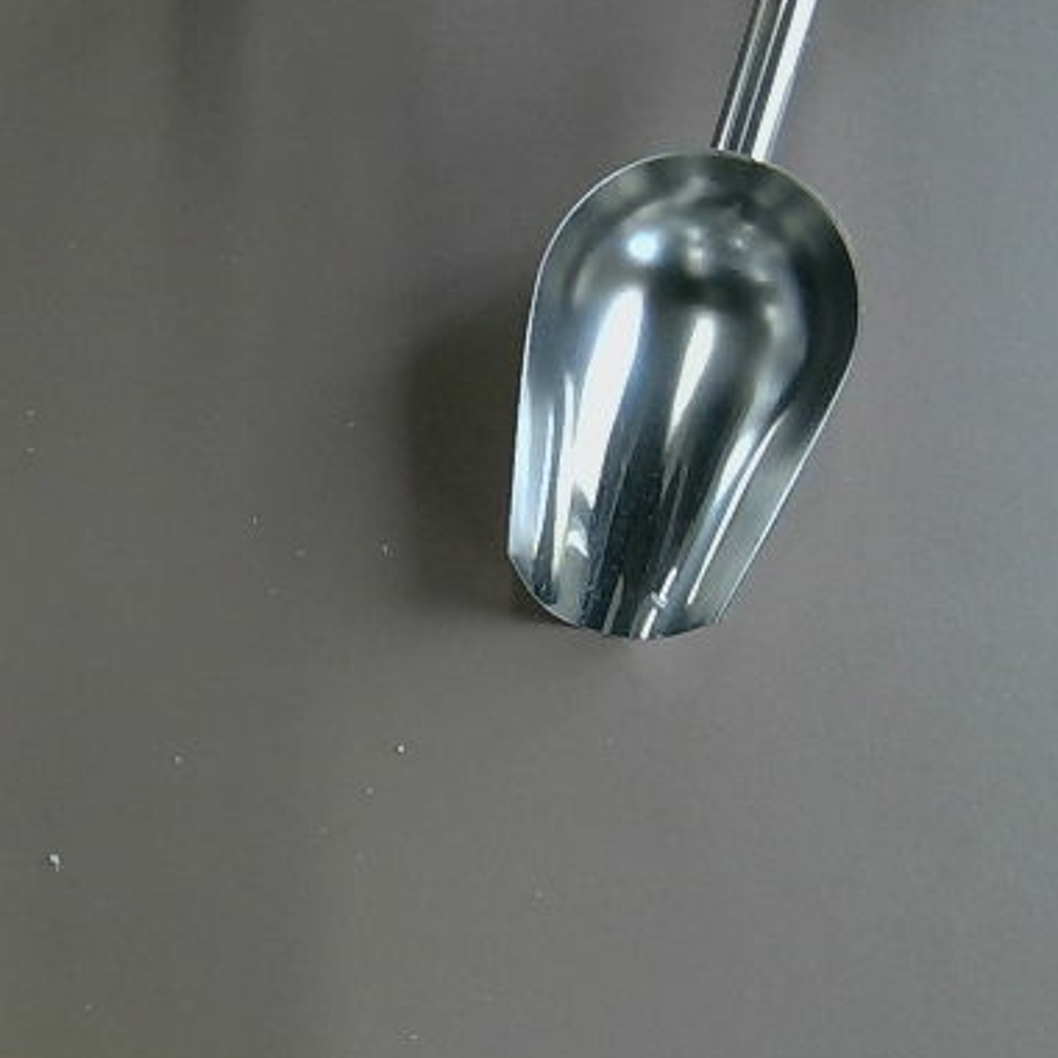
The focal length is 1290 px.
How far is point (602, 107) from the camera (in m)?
0.436
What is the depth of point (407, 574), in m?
0.413
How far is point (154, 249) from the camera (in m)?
0.431
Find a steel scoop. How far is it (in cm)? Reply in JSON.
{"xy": [683, 424], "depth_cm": 39.7}
